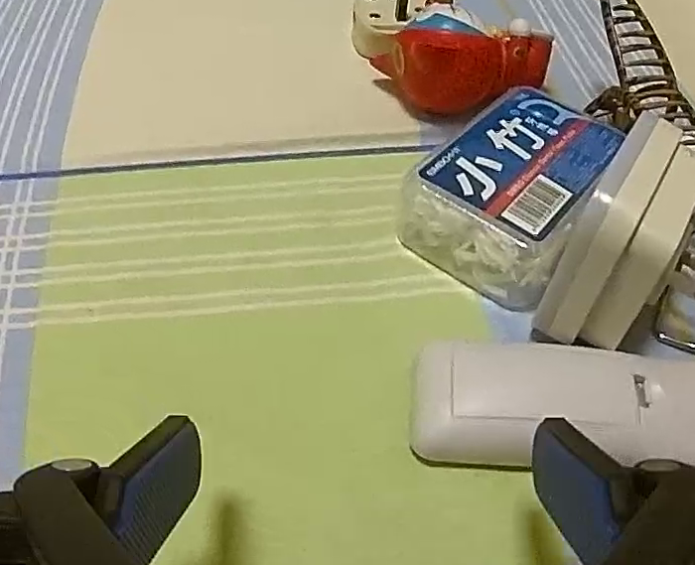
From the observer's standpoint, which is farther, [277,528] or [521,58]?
[521,58]

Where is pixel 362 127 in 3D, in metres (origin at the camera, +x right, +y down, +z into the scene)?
(0.006, -0.064, 0.301)

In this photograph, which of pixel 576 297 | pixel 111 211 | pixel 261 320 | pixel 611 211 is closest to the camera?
pixel 611 211

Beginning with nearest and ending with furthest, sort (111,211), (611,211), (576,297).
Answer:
(611,211) < (576,297) < (111,211)

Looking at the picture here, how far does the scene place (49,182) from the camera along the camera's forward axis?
0.271 metres

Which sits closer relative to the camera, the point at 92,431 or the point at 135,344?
the point at 92,431

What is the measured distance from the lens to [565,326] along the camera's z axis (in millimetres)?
221

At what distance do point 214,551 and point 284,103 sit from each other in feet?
0.628

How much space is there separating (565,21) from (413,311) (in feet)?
0.721

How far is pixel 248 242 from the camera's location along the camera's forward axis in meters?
0.257

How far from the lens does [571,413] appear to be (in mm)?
200

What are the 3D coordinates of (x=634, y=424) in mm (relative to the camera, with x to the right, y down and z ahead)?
(82, 41, 200)

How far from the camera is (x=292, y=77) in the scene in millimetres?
320

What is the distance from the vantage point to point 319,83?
31.8 centimetres

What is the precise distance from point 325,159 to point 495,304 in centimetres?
9.1

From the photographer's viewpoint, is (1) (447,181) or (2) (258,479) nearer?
(2) (258,479)

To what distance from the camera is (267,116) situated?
0.992 feet

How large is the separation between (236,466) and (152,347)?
1.95 inches

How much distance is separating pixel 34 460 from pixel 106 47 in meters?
0.212

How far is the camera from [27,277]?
24.1 cm

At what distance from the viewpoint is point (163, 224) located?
10.26 inches

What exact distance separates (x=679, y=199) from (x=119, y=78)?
0.785 ft

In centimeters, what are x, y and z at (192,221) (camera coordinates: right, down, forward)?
(-5.6, -2.2, 26.3)
